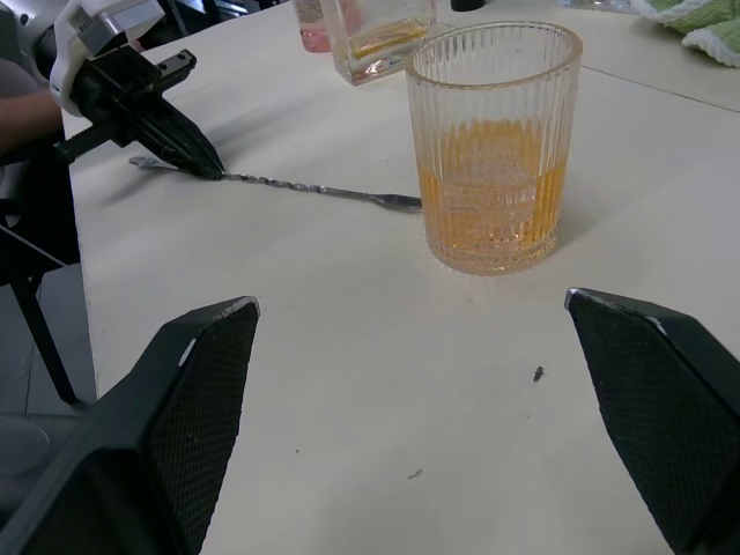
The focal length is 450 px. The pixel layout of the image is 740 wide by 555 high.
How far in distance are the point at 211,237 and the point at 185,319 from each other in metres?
0.202

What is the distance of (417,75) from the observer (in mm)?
174

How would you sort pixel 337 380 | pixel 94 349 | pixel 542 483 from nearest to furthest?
1. pixel 542 483
2. pixel 337 380
3. pixel 94 349

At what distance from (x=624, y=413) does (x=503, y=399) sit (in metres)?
0.086

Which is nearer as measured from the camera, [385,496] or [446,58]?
[385,496]

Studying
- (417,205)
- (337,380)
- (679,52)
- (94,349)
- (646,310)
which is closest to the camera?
(646,310)

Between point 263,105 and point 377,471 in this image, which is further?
point 263,105

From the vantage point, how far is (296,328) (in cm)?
20.8

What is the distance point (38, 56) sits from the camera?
30.5 centimetres

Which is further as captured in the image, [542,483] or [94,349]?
[94,349]

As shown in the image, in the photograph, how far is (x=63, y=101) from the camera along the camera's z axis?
31.1 centimetres

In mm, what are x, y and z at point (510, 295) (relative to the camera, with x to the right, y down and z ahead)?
(64, 10, 203)

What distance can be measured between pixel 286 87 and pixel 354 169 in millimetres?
174

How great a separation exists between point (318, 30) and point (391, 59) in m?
0.108

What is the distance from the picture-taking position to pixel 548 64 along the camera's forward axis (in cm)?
19.0

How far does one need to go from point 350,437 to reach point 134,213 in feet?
0.741

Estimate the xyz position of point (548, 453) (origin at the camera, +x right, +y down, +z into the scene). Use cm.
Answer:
(6.1, 6.0, 15.0)

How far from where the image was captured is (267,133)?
0.360 meters

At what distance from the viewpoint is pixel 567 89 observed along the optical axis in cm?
16.3

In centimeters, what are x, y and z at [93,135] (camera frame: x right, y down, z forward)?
(-19.3, -9.7, 31.8)

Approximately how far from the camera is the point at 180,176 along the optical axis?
33.0 centimetres

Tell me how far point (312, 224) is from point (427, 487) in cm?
15.9

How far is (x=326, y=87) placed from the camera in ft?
1.340
